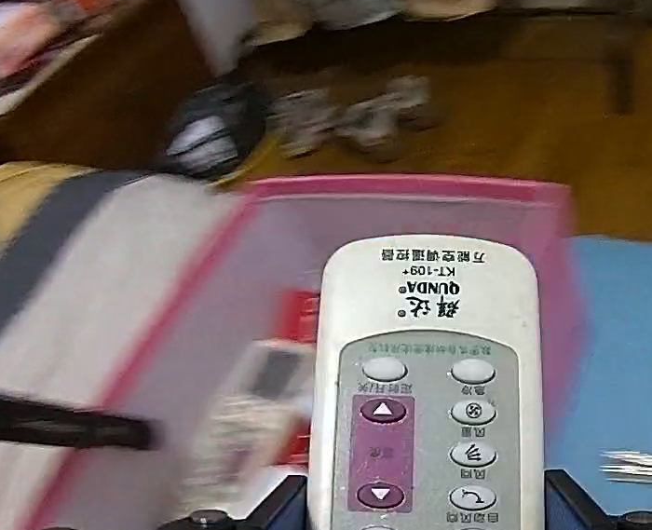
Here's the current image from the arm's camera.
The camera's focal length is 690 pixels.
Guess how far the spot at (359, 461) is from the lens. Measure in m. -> 0.127 m
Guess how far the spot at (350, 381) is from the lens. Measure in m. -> 0.135 m
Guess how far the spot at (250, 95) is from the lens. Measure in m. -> 1.145 m
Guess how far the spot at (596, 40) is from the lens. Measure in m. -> 1.480 m
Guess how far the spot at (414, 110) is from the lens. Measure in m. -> 1.435 m
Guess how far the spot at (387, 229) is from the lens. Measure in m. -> 0.424 m
